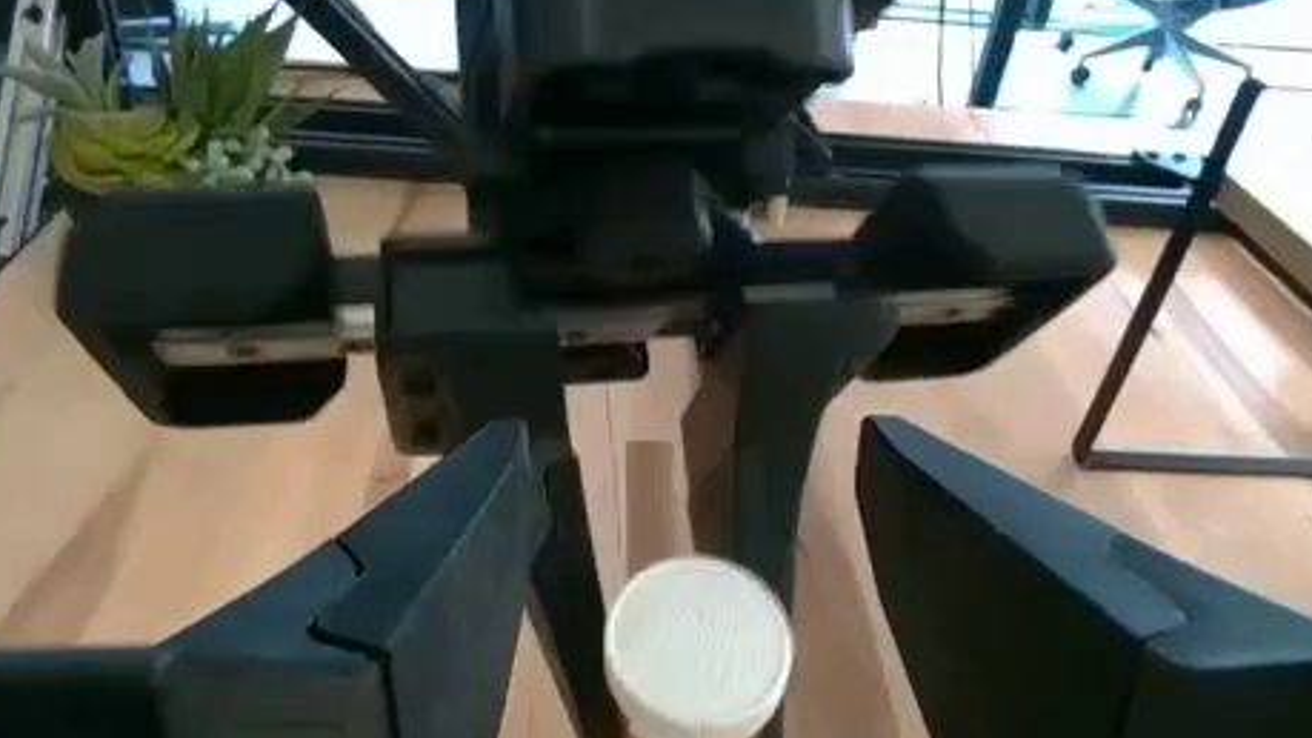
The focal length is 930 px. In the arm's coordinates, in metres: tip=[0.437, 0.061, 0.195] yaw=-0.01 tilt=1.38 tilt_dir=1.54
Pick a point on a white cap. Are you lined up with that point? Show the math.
White cap: at (696, 633)
Spot straight below the gripper: (678, 637)
Error right in the picture ≈ 0.002 m
Error up in the picture ≈ 0.001 m
Picture right, in the arm's axes = (cos(yaw), sin(yaw)) = (cos(-0.01), sin(-0.01)) = (1.000, -0.010)
Picture up, in the arm's axes = (-sin(yaw), cos(yaw)) = (0.010, 1.000)
Move = error right × picture right + error up × picture up = 0.002 × (1.000, -0.010) + 0.001 × (0.010, 1.000) = (0.002, 0.001) m
Target = tip + move = (0.437, 0.061) + (0.002, 0.001) = (0.439, 0.062) m
Distance to move = √(0.002² + 0.001²) = 0.002 m
Lined up (within 0.02 m)? 0.002 < 0.02, so yes
